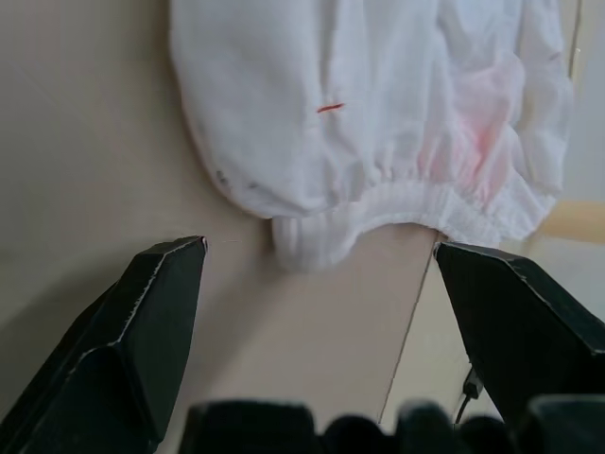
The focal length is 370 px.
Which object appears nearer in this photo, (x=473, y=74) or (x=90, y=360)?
(x=90, y=360)

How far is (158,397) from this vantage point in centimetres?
6.7

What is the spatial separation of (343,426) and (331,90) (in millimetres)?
76

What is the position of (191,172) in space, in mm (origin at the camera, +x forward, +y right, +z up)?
(97, -27, 13)

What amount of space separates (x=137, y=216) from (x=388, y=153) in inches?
3.49

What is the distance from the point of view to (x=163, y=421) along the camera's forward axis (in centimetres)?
6.9

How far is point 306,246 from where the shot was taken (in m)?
0.13

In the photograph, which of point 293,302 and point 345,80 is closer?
point 345,80

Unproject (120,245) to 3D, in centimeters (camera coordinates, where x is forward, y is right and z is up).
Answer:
(9.1, -4.3, -0.5)

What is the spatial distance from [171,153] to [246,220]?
3.5 cm

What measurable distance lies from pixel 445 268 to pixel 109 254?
0.279ft

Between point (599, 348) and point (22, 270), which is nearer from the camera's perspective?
point (599, 348)

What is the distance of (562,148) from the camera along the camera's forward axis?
279 millimetres

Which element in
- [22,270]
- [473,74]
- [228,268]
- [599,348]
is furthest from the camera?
[473,74]

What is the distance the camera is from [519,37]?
24.0cm

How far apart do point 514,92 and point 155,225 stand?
22.0 centimetres

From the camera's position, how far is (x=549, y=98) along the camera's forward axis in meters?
0.27

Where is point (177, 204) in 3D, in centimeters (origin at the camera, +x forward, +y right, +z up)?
(9.7, -3.1, 0.5)

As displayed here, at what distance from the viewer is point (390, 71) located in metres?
0.12

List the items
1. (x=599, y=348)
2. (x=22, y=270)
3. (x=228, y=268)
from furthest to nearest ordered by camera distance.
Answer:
(x=228, y=268) > (x=22, y=270) > (x=599, y=348)

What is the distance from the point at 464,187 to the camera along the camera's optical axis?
208mm

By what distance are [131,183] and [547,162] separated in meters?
0.29

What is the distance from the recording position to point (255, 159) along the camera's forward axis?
0.09 metres
